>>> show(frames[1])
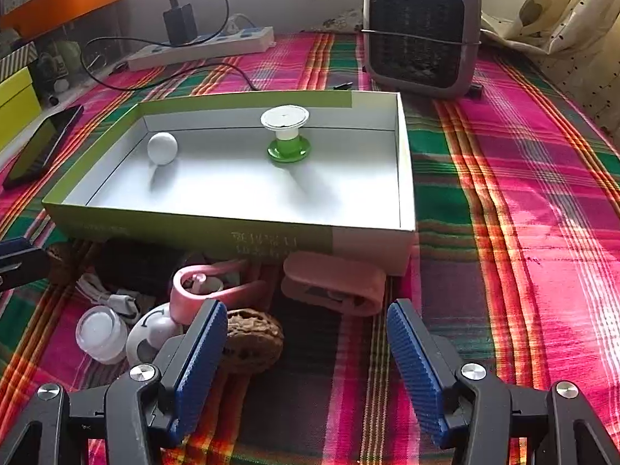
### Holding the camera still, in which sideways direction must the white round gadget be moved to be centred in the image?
right

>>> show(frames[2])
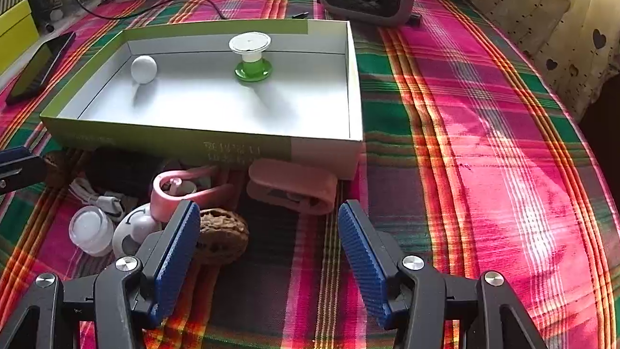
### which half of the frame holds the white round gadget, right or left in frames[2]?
left

